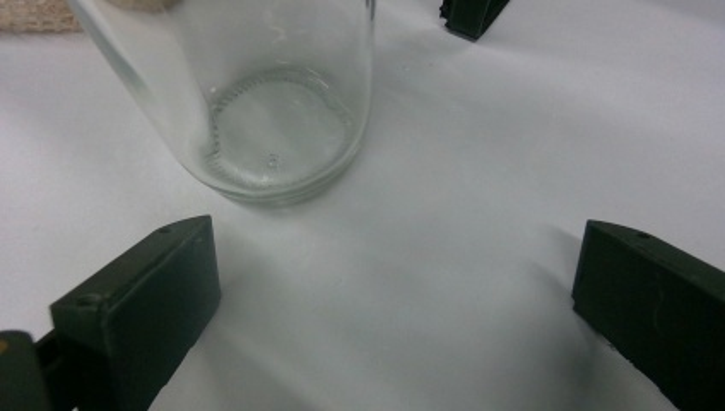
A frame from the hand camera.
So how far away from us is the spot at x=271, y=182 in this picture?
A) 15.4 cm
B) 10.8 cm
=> B
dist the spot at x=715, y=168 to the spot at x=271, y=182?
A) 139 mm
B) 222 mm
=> A
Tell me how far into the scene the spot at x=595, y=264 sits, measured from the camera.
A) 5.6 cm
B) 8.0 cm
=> B
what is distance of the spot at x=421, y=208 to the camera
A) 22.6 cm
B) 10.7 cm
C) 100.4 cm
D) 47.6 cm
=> B
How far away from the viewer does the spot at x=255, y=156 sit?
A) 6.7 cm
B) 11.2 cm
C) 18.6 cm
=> B
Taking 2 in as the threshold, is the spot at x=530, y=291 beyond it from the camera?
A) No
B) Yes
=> B
